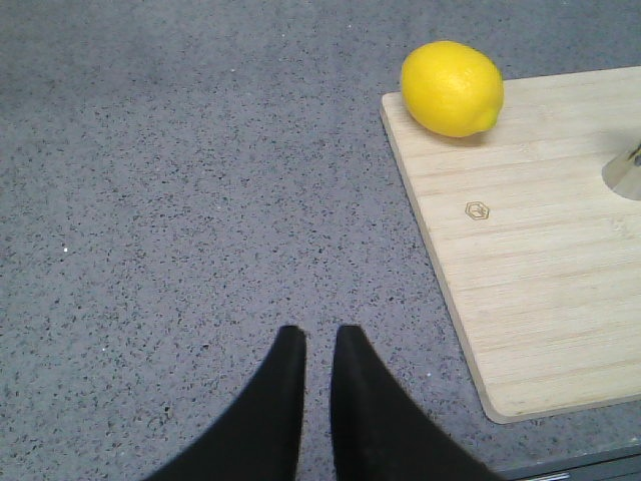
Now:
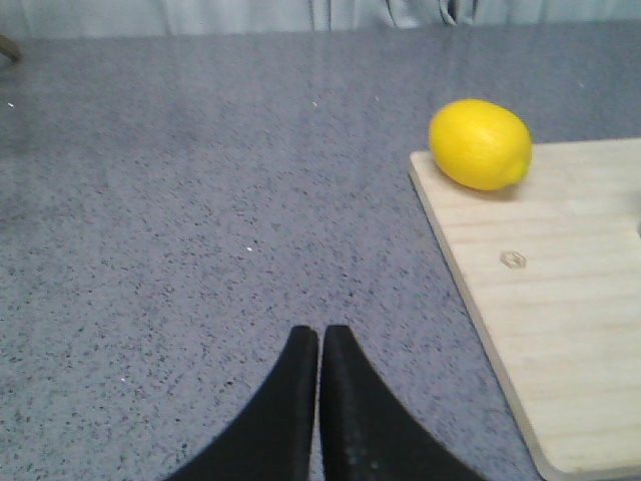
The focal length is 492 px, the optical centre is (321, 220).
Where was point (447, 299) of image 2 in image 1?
[412, 250]
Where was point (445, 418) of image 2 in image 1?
[407, 370]
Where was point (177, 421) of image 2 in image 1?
[158, 386]
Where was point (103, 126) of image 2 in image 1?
[58, 71]
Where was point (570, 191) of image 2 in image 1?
[540, 132]
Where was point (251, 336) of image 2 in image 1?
[224, 298]
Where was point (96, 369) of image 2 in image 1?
[76, 340]
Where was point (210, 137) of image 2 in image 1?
[172, 80]
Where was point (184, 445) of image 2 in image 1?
[167, 408]
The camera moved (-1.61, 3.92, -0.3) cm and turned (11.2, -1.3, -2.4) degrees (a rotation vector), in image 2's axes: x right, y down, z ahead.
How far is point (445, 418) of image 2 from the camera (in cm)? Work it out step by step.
In image 1: (407, 370)
Lens distortion: small
With the camera's turn undone = (407, 370) rotated by (-11.2, 1.3, 2.4) degrees = (417, 488)
Disparity in y = 488 − 418 = 70 px
Pixels from centre = 488 − 220 = 268 px
Depth = (focal length × move down − pixels from centre × move ahead) / disparity = (492 × 3.92 − 268 × (-0.3)) / 70 = (1928.64 − (-80.4)) / 70 = 2009.04 / 70 = 28.7 cm
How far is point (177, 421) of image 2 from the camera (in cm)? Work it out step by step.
In image 1: (158, 386)
Lens distortion: small
With the camera's turn undone = (158, 386) rotated by (-11.2, 1.3, 2.4) degrees = (147, 493)
Disparity in y = 493 − 421 = 72 px
Pixels from centre = 493 − 220 = 273 px
Depth = (focal length × move down − pixels from centre × move ahead) / disparity = (492 × 3.92 − 273 × (-0.3)) / 72 = (1928.64 − (-81.9)) / 72 = 2010.54 / 72 = 27.9 cm
